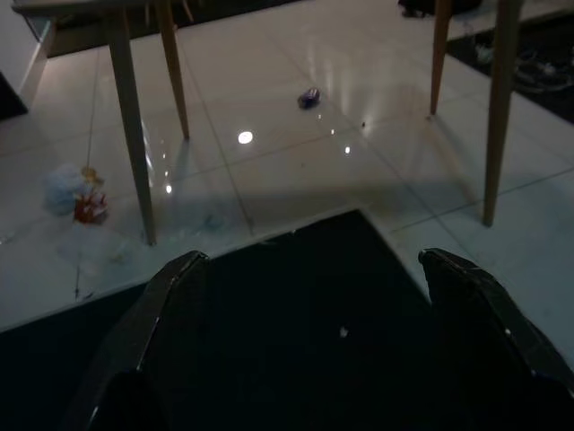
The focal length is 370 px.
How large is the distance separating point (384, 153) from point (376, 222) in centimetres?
34.3

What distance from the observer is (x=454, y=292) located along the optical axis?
0.297ft

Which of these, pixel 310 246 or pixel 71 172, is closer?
pixel 310 246

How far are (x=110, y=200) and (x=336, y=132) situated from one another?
34.23 inches

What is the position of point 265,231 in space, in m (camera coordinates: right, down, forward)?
(-0.073, 0.049, 1.115)

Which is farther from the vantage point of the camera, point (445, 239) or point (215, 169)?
point (215, 169)

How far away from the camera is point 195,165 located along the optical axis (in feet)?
4.491

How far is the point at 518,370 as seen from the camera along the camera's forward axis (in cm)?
6.7

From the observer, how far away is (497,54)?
829 millimetres

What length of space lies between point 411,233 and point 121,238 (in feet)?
2.913

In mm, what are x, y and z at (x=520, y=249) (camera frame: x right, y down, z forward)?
(632, 94, 999)

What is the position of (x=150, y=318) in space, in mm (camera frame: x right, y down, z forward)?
(-28, 21, 74)

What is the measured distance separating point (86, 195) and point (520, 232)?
4.548 ft

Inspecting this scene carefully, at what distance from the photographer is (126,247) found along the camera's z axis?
1.124m

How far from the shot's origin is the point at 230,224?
1.146 meters

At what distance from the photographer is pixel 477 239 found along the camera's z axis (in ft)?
3.385

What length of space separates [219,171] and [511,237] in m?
0.957

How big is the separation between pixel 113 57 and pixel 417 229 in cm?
89.9

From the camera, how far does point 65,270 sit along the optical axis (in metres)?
1.088

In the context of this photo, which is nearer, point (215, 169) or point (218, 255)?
point (218, 255)

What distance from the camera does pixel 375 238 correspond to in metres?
1.062
